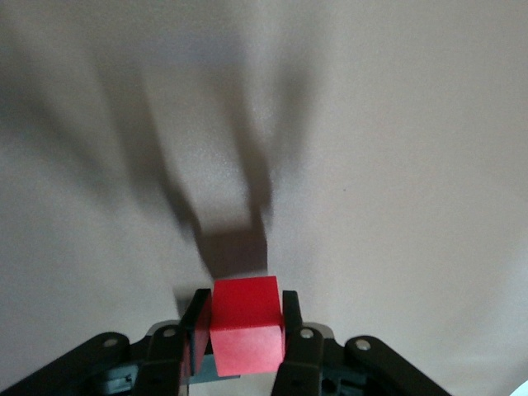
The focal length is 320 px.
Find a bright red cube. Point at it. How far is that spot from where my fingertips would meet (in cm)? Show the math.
Where the fingertips would meet: pixel (246, 322), depth ≈ 16.4 cm
Bright red cube: pixel (244, 324), depth ≈ 14.6 cm
Forward = object depth - fingertip depth = 14.6 - 16.4 = -1.8 cm
Right of the fingertips ≈ 0.0 cm
Down from the fingertips ≈ -0.6 cm
Distance = √(forward² + right² + down²) = √((-1.8)² + 0.0² + (-0.6)²) = 1.9 cm
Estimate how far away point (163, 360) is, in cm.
9.6
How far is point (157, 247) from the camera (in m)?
0.180
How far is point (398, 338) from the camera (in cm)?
28.0
